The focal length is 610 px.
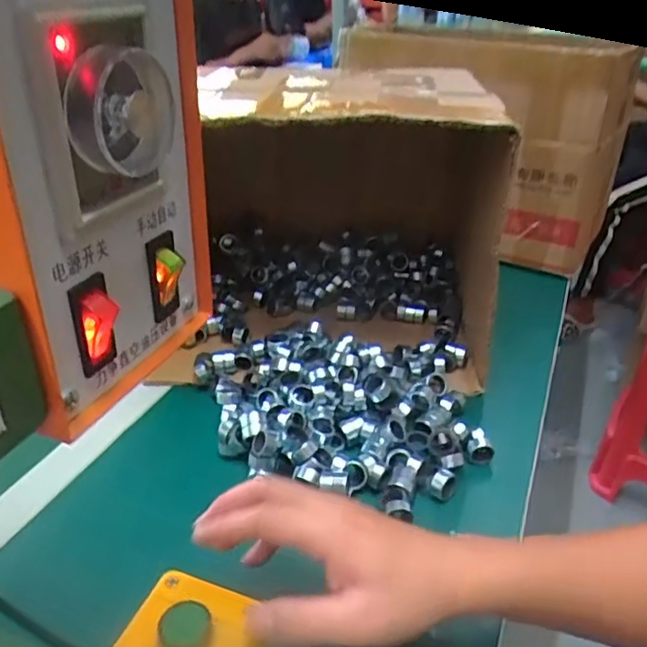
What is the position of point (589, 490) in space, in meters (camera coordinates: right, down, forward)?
(0.692, 0.436, 1.583)

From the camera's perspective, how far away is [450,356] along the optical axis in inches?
24.68

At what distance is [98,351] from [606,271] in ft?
6.948

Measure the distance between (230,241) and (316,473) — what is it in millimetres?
377

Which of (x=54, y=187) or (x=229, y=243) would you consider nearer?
(x=54, y=187)

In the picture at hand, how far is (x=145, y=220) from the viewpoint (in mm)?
198

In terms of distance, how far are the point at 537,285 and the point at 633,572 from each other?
54.1 centimetres

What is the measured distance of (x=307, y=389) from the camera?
0.534m

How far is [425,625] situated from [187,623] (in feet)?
0.416

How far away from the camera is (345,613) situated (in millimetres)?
316

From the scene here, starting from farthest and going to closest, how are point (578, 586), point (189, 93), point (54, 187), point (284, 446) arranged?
point (284, 446) → point (578, 586) → point (189, 93) → point (54, 187)

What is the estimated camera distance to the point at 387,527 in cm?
34.5

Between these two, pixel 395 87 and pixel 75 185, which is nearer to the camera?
pixel 75 185

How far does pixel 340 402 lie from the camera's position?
1.755 ft

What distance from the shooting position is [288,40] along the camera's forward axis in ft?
7.525

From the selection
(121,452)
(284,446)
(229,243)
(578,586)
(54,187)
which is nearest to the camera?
(54,187)

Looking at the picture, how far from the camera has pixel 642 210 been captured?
6.624 feet

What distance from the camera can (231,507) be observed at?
0.356 metres

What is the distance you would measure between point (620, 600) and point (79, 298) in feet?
1.106

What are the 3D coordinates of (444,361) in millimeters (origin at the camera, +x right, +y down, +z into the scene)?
(120, 38, 605)

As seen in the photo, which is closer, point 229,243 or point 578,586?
point 578,586

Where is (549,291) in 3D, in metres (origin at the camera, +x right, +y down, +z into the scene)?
(0.316, -0.045, 0.847)

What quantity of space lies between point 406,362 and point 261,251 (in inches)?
9.63
